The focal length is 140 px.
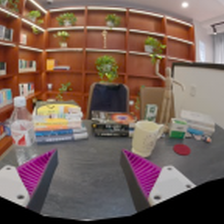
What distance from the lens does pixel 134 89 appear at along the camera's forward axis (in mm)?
2732

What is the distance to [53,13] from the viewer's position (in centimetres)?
206.4

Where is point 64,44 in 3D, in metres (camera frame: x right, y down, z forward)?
(-0.868, -1.282, 2.240)

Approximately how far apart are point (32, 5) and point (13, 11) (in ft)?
2.604

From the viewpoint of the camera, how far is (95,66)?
2521 millimetres

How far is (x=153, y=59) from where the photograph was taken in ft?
7.651

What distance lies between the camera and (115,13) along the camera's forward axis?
85.71 inches

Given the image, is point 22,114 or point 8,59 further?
point 8,59

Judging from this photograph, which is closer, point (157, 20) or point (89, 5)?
point (89, 5)

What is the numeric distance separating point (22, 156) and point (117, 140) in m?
0.379

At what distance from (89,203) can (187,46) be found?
3255mm

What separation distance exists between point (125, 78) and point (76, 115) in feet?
6.675

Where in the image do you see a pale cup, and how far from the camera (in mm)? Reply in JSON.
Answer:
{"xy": [147, 137], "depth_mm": 436}

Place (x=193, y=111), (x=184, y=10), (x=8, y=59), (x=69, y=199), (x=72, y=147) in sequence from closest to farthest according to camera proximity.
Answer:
(x=69, y=199), (x=72, y=147), (x=193, y=111), (x=8, y=59), (x=184, y=10)

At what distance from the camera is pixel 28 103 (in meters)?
2.350

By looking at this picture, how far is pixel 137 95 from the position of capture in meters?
2.777

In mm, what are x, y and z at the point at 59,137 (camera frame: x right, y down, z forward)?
(-202, 105, 505)

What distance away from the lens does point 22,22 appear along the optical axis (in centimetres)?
142.7
